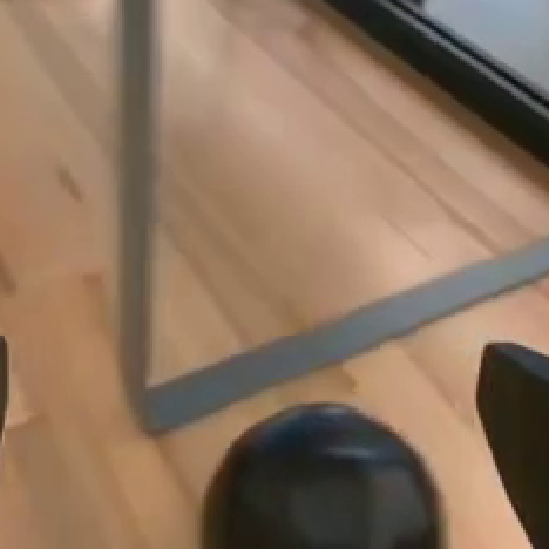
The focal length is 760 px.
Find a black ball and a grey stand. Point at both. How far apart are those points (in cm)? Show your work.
Black ball: at (327, 500), depth ~ 16.2 cm
Grey stand: at (137, 163), depth ~ 16.2 cm
Offset across the image ~ 8.3 cm
Depth offset = 16.2 - 16.2 = 0.0 cm
Distance = sqrt(offset across the image**2 + depth offset**2) = sqrt(8.3**2 + 0.0**2) = 8.3 cm
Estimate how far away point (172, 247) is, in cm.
28.1
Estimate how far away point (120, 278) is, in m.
0.189
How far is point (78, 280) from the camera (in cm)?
26.3
